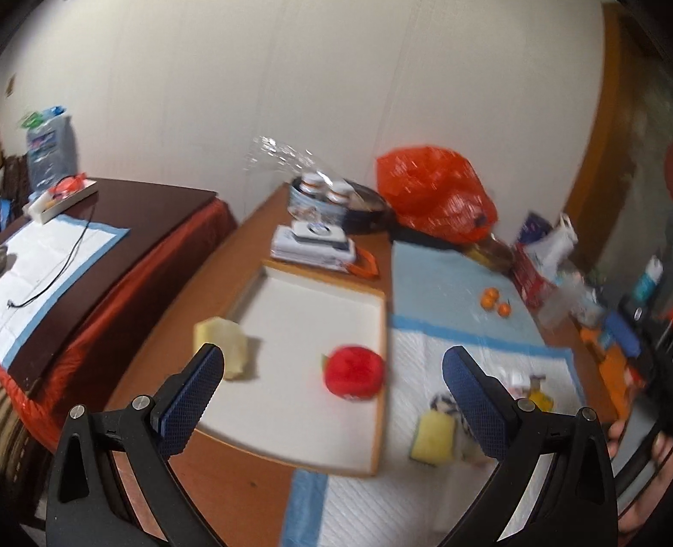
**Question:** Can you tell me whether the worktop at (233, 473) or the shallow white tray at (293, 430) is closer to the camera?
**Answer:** worktop

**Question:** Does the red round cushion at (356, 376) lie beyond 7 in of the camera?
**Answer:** Yes.

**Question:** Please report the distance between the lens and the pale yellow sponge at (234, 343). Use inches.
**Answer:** 10.9

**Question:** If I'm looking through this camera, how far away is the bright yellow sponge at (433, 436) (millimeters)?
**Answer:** 235

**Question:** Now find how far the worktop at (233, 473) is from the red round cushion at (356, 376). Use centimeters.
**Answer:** 16.5

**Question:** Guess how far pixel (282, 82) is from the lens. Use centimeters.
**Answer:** 65.1

